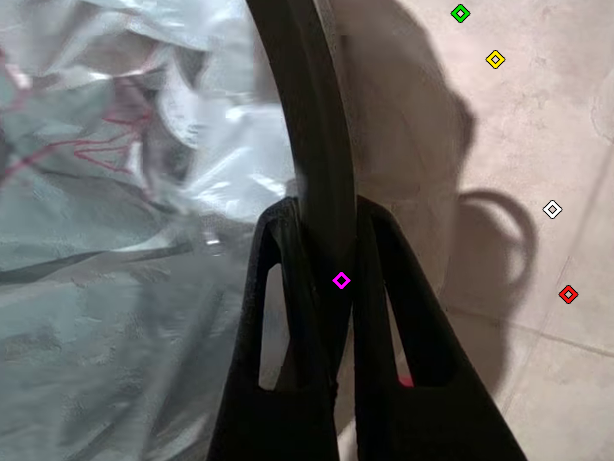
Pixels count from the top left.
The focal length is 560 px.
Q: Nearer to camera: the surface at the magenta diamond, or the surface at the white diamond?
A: The surface at the magenta diamond
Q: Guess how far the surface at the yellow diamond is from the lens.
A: 40.6 centimetres
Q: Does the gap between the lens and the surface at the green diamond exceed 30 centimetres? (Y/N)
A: Y
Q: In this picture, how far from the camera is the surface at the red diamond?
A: 44.4 centimetres
